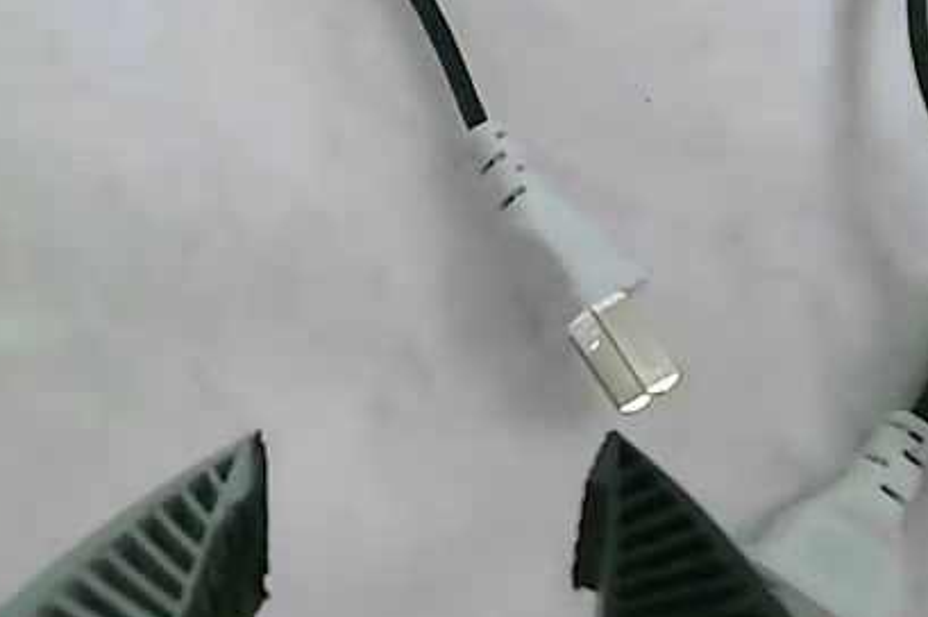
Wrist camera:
Suppose two grippers wait at opposite side edges of the image. Which one, right or left, has the longer reach to the metal-tipped connector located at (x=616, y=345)? -> Left
To move the metal-tipped connector off the picture by the shortest route, should it be slid right or left? -> Right
